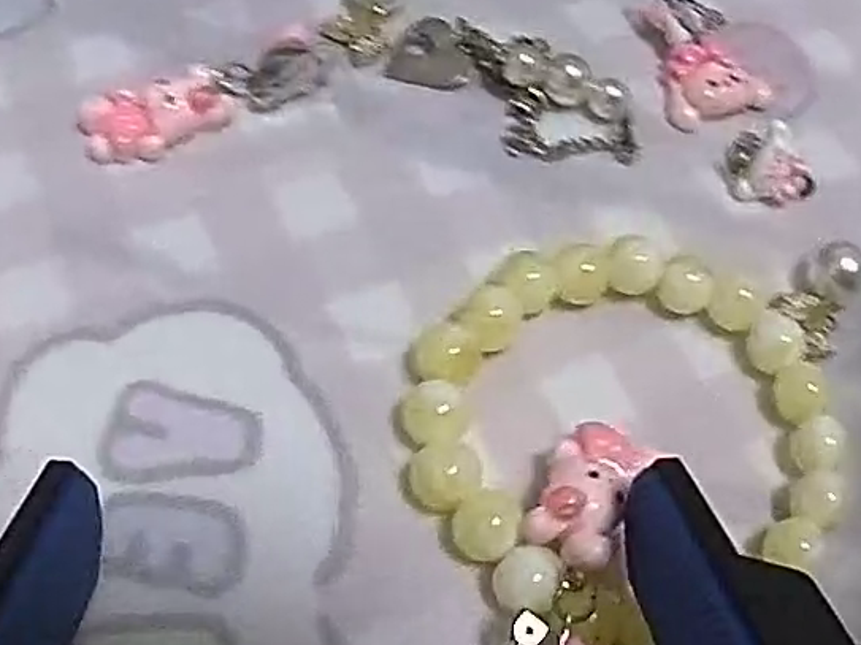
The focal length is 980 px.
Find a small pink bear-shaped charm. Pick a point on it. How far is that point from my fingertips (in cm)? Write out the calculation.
Where the fingertips would meet: at (361, 484), depth ≈ 13.1 cm
Small pink bear-shaped charm: at (145, 122), depth ≈ 16.4 cm
Forward = object depth - fingertip depth = 16.4 - 13.1 = 3.3 cm
Right of the fingertips ≈ -3.7 cm
Down from the fingertips ≈ -5.3 cm
Distance = sqrt(forward^2 + right^2 + down^2) = sqrt(3.3^2 + (-3.7)^2 + (-5.3)^2) = 7.3 cm
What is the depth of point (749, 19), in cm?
19.9
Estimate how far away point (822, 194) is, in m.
0.170
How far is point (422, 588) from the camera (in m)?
0.122
